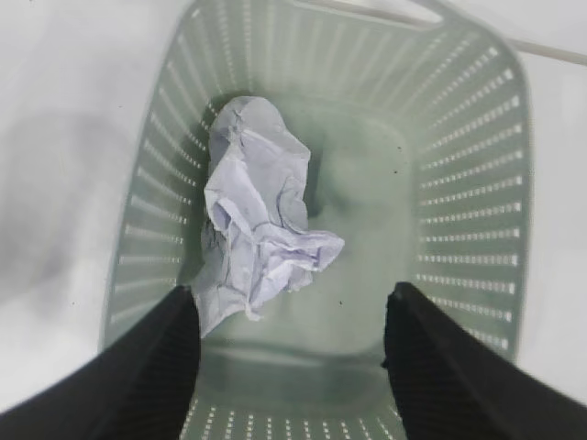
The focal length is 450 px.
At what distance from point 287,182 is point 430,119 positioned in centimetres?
8.7

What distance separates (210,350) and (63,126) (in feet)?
0.48

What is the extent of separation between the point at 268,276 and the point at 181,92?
0.09 m

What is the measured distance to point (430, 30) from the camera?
0.621ft

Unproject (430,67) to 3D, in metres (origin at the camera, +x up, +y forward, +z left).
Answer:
(0.064, 0.212, -0.064)

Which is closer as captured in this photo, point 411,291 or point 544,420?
point 544,420

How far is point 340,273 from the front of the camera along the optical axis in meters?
0.25

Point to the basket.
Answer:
(477, 183)

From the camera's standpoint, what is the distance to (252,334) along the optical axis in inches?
9.73

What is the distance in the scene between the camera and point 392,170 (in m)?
0.26

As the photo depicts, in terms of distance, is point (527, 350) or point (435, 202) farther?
point (527, 350)

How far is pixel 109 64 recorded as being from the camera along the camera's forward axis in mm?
257

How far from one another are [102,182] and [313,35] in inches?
5.47

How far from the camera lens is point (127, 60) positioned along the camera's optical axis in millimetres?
258

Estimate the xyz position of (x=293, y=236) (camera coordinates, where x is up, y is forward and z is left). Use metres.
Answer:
(-0.015, 0.205, 0.001)

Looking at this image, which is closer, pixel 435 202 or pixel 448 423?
pixel 448 423

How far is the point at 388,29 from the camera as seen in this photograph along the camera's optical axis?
19.4cm

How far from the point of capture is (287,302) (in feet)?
0.82
